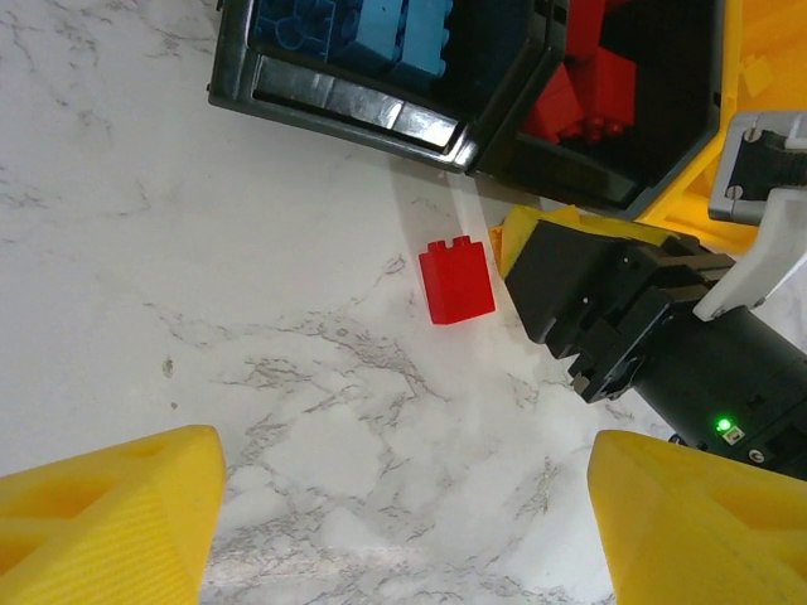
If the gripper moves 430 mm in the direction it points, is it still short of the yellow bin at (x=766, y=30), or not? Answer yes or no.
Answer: no
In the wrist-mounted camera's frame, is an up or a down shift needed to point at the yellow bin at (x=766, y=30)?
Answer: up
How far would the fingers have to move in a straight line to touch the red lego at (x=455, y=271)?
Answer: 167 mm
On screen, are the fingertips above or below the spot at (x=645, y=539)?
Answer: above
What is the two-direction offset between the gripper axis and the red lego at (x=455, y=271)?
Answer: right 24 mm; down 39 mm
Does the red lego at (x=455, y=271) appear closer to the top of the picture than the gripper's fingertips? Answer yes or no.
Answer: yes
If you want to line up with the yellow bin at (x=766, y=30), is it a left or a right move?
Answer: right
